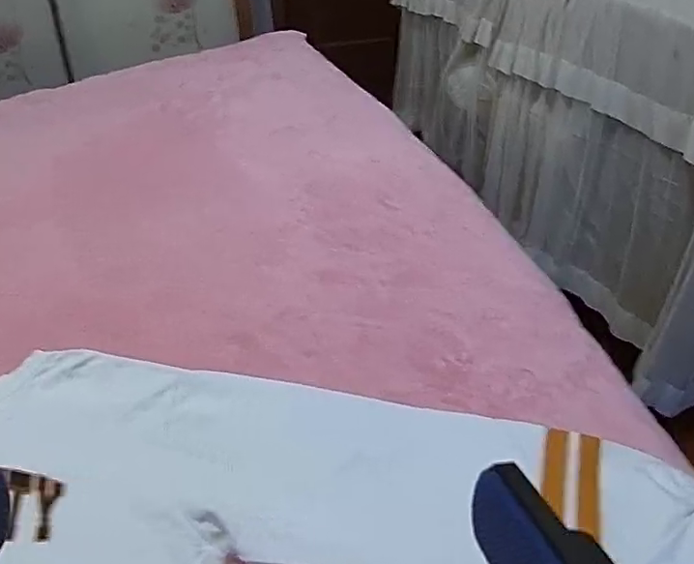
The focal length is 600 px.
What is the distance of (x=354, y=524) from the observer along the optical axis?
38.5 centimetres

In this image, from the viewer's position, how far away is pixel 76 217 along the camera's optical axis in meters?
0.791

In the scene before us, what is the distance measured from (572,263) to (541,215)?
0.438 feet

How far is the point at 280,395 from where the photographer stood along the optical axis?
48.9cm

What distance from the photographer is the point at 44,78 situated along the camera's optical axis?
2.053 metres

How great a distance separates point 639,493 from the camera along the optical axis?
386 mm

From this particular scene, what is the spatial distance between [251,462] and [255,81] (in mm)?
994

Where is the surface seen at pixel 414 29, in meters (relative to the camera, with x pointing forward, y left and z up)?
(1.915, -0.258, 0.867)

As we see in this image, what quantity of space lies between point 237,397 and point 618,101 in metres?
0.955

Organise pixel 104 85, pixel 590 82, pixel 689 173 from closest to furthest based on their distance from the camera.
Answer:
pixel 689 173 → pixel 590 82 → pixel 104 85

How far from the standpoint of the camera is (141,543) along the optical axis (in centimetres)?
37.6

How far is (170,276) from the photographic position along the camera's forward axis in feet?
2.133

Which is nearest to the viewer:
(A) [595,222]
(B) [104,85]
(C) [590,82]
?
(C) [590,82]

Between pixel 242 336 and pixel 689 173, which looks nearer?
pixel 242 336

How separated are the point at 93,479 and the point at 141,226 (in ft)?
1.350

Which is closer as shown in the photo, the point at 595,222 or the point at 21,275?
the point at 21,275

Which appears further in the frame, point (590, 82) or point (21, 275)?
point (590, 82)

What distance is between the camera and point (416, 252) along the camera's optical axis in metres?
0.660

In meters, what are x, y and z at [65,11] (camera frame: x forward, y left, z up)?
(1.932, 1.049, 1.073)

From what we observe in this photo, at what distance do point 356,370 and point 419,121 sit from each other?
1.588 m

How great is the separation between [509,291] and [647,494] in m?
0.267

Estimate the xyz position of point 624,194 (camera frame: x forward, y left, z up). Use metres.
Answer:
(1.115, -0.578, 0.177)

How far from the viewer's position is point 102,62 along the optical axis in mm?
2097
